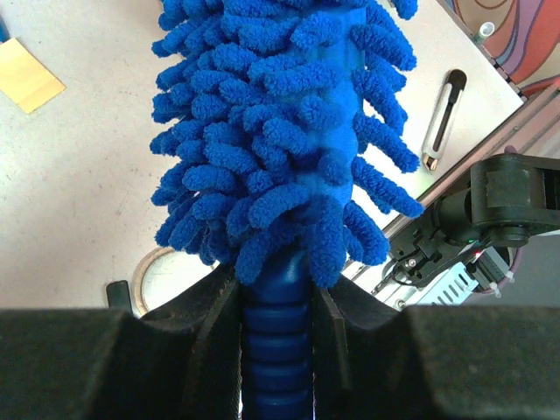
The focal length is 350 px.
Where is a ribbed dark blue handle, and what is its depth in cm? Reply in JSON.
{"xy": [276, 372], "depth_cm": 10.2}
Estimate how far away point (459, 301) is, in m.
0.430
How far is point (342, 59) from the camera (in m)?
0.099
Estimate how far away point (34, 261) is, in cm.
35.2
